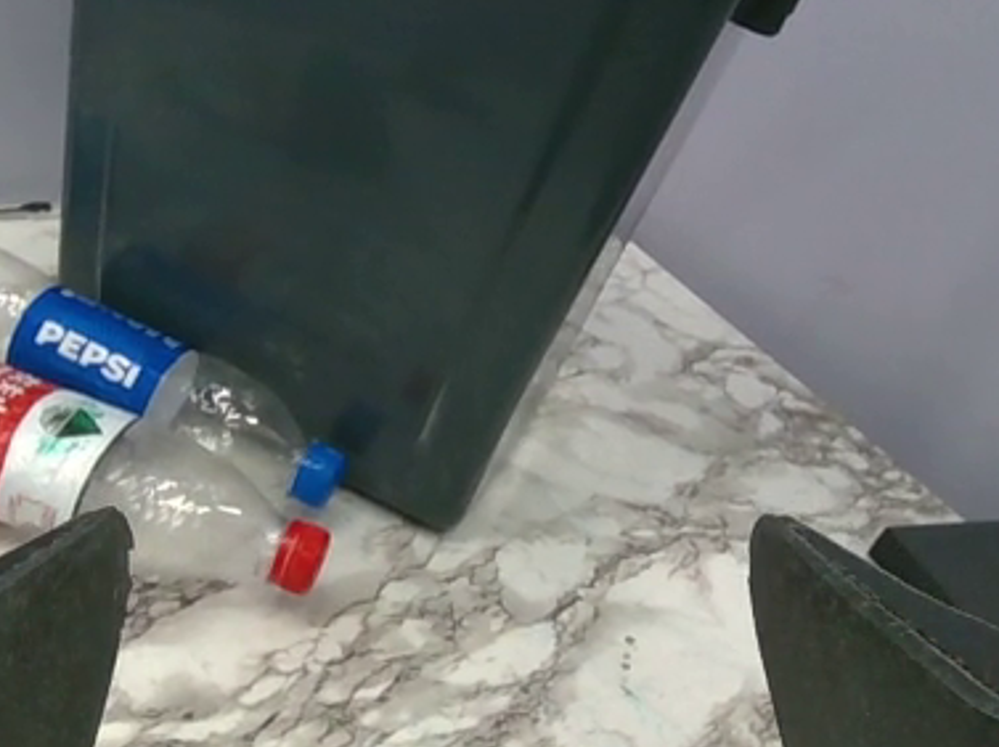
Q: After exchanging the two side halves of this picture, would the right half contain the bottle at (9, 446)?
A: yes
Q: Which side of the image, left or right, is nearer to the bottle at (9, 446)?
A: left
